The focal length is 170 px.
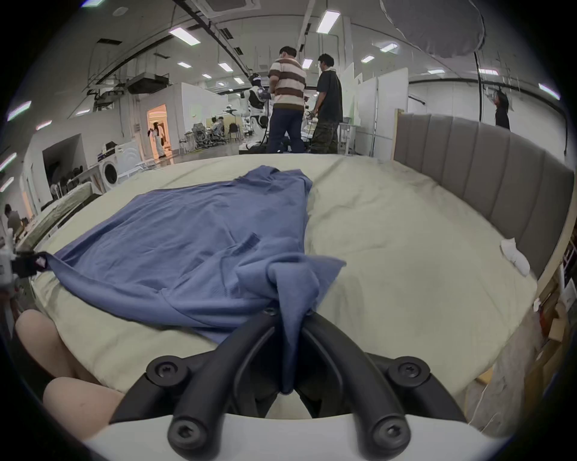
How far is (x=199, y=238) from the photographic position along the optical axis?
0.847ft

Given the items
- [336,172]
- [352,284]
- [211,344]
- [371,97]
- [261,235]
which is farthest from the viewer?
[371,97]

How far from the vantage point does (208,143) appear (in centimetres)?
567.5

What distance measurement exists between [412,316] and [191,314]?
0.25 m

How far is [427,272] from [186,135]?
7.67 metres

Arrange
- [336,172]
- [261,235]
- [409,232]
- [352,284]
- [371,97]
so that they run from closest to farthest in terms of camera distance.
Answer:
1. [352,284]
2. [261,235]
3. [409,232]
4. [336,172]
5. [371,97]

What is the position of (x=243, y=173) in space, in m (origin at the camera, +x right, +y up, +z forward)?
(-0.169, 0.220, 0.612)

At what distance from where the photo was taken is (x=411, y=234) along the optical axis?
0.29 meters

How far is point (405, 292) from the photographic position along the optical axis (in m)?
0.18

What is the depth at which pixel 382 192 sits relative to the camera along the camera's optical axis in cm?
45.5

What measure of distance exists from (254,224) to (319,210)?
146 mm

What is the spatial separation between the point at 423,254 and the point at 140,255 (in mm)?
498

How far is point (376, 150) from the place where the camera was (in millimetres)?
2858

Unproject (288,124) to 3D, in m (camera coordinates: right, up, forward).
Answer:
(0.006, 1.244, 1.745)

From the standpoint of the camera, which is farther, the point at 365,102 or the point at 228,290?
the point at 365,102

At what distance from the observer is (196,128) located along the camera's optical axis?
496.4cm

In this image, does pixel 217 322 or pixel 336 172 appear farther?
pixel 336 172

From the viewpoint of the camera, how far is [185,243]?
0.25 meters

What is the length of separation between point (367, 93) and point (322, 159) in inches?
136.68

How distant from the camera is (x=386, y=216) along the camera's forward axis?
343 millimetres

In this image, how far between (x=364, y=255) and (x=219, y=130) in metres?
7.57

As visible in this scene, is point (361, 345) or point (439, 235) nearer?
point (361, 345)

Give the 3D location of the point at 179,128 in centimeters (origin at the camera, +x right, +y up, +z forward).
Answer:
(-451.7, 425.0, 529.5)
